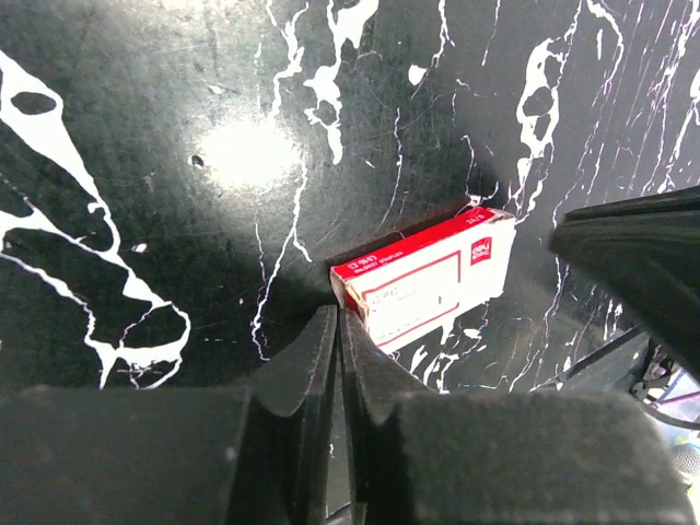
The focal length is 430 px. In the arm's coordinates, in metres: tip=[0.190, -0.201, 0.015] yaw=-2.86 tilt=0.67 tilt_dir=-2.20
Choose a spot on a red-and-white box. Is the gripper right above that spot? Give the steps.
Red-and-white box: pixel (407, 289)
Where the gripper would land: (336, 318)
Gap right in the image ≈ 0.023 m
Gap up in the image ≈ 0.010 m
Image right, in the arm's axes = (cos(yaw), sin(yaw)) = (cos(-2.86), sin(-2.86)) = (-0.961, -0.278)
Image up, in the arm's axes = (-sin(yaw), cos(yaw)) = (0.278, -0.961)
Move = gap right × image right + gap up × image up = 0.023 × (-0.961, -0.278) + 0.010 × (0.278, -0.961) = (-0.019, -0.016) m
New position = tip + move = (0.190, -0.201) + (-0.019, -0.016) = (0.171, -0.217) m
Distance to move = √((-0.019)² + (-0.016)²) = 0.025 m
Lined up (within 0.02 m)? 0.025 ≥ 0.02, so no
